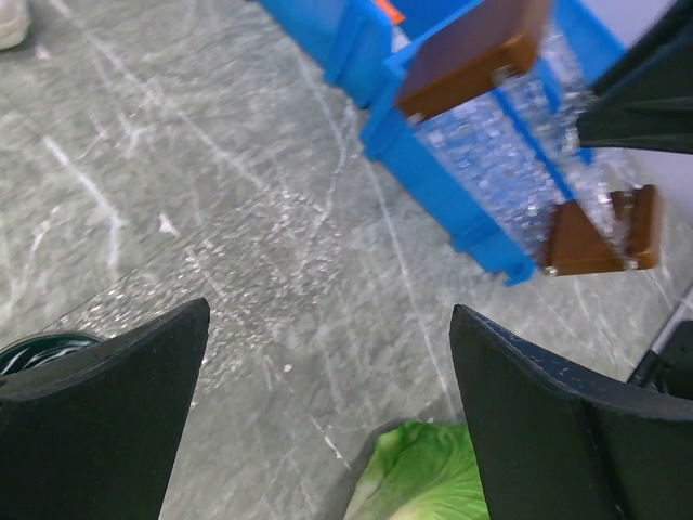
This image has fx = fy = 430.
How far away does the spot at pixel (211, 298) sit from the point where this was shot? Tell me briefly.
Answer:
Around 360 millimeters.
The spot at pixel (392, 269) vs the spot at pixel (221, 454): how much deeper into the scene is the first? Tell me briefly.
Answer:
Around 100 millimeters, I think.
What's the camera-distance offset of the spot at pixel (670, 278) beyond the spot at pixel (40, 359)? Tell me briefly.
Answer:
Roughly 313 millimeters.
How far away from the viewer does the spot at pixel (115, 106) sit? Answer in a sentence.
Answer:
The depth is 385 millimeters.
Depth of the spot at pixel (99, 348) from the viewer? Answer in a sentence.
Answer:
It's 100 millimeters away.
